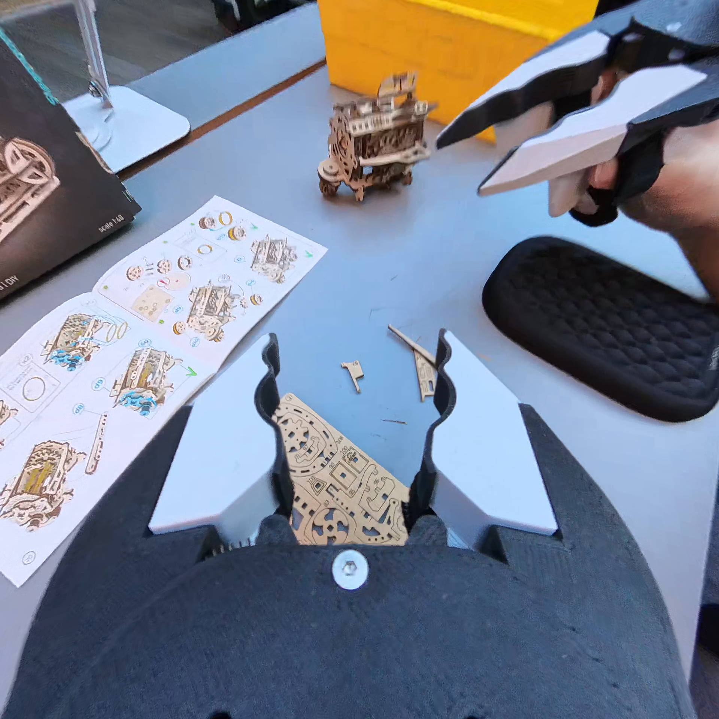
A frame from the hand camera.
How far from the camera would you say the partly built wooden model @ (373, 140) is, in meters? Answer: 0.272 meters
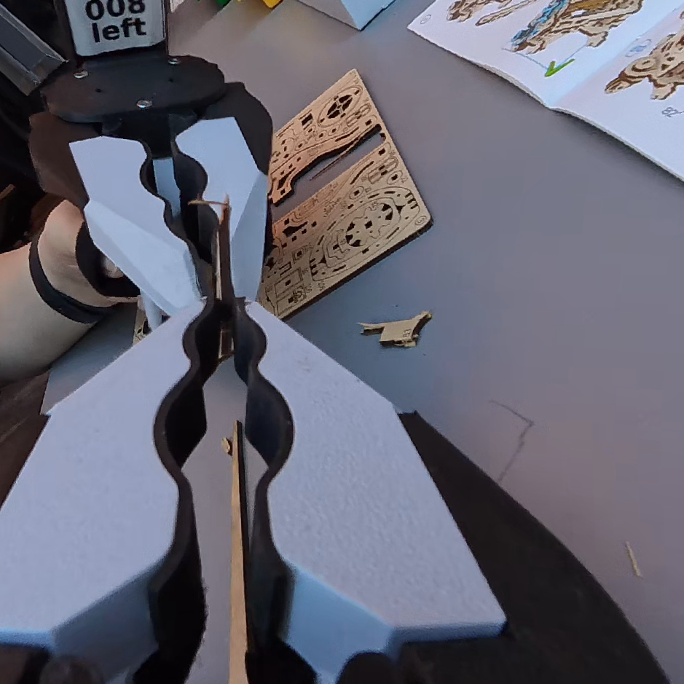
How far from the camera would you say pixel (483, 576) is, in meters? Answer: 0.074 meters
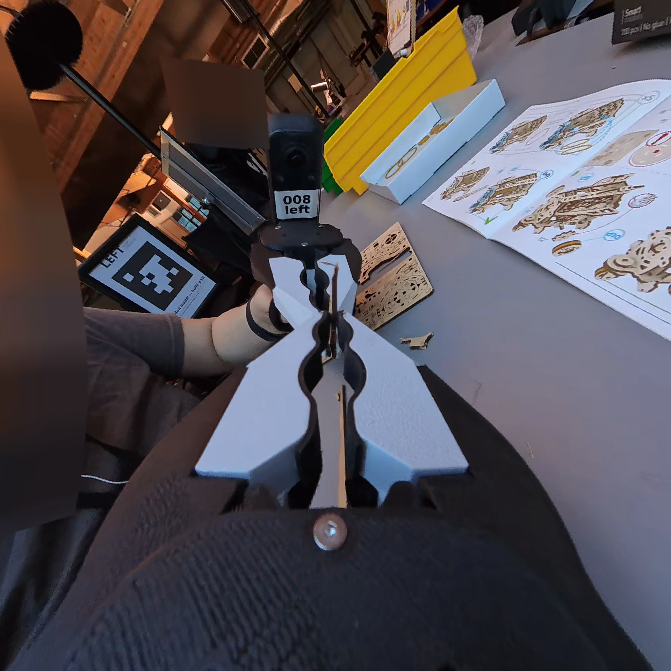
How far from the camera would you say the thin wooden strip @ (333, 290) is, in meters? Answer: 0.147 meters
